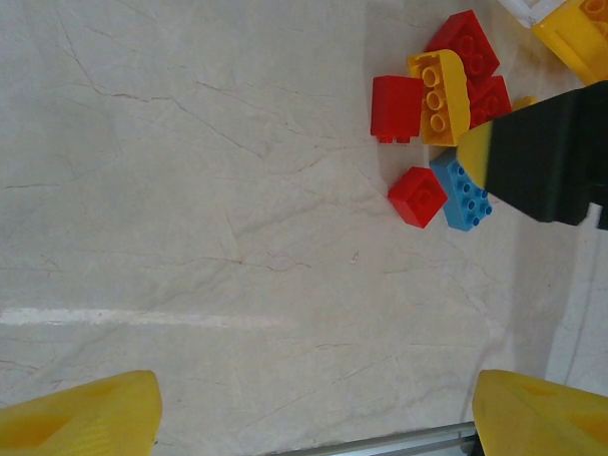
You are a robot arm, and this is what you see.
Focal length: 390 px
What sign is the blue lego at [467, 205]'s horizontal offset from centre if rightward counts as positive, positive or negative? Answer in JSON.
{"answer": "positive"}

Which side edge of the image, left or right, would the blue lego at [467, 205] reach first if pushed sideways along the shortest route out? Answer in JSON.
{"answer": "right"}

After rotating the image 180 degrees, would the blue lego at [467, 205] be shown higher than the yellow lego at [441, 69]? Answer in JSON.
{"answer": "yes"}

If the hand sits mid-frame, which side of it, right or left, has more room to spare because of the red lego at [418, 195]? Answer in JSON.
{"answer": "left"}

